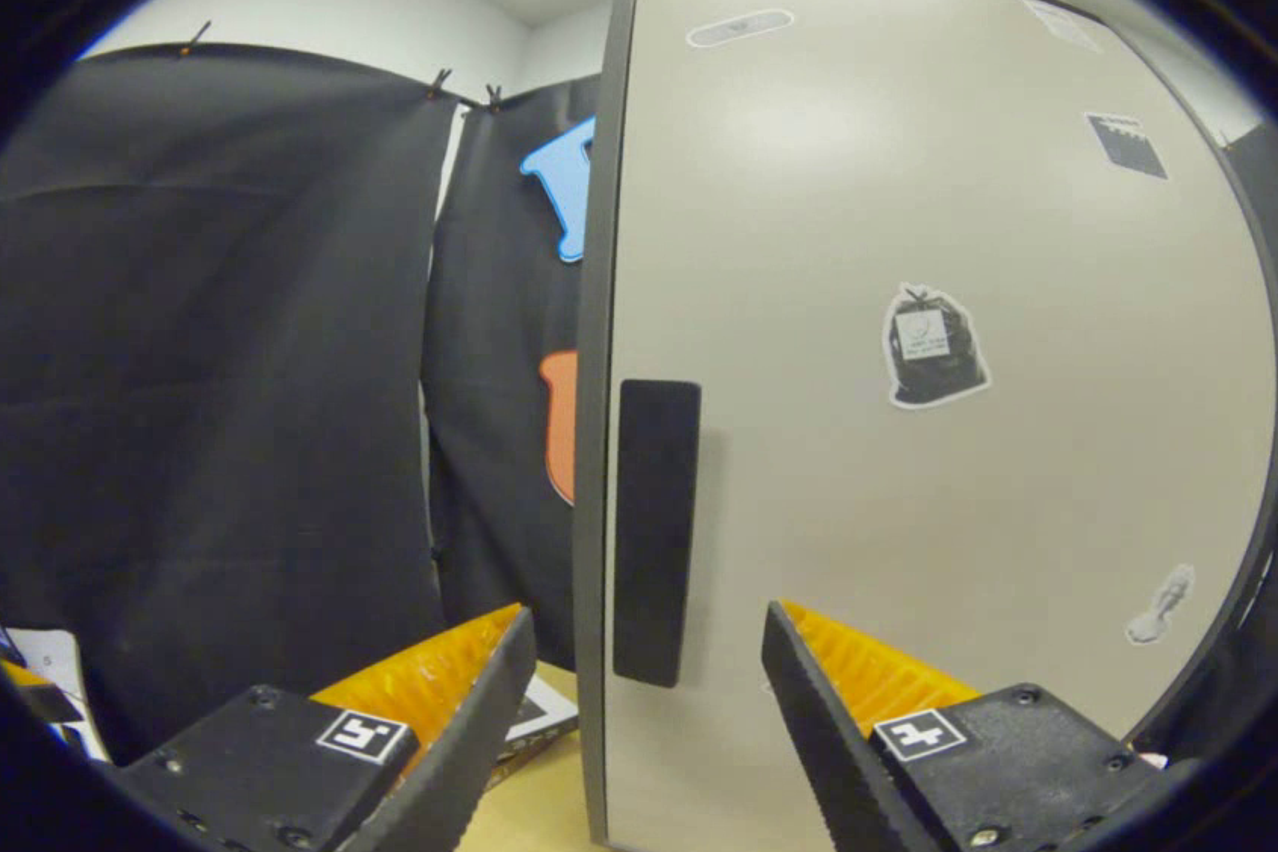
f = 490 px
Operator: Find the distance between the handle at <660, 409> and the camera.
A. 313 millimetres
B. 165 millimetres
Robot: B
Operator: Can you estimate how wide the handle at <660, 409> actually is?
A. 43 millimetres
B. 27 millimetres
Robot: B
